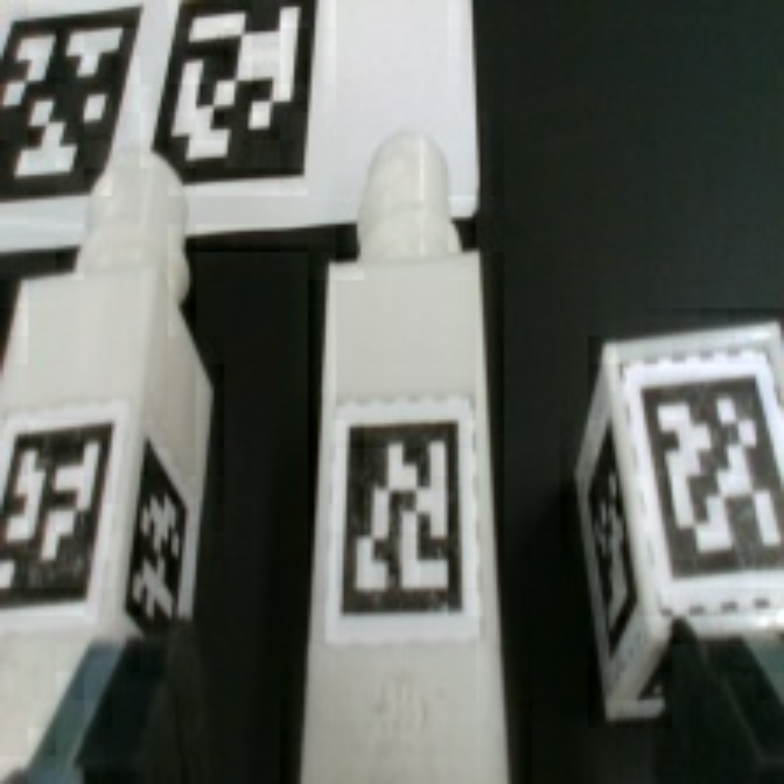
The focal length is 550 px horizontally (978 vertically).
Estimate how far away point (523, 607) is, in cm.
11.7
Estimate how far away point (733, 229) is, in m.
0.142
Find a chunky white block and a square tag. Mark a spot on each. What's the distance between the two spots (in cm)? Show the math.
Chunky white block: pixel (680, 463), depth ≈ 9.2 cm
Square tag: pixel (404, 558), depth ≈ 9.1 cm
Offset in the image plane ≈ 4.7 cm
Depth offset = 9.2 - 9.1 = 0.1 cm
Total distance = √(offset in the image plane² + depth offset²) = √(4.7² + 0.1²) = 4.7 cm
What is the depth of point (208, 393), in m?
0.136
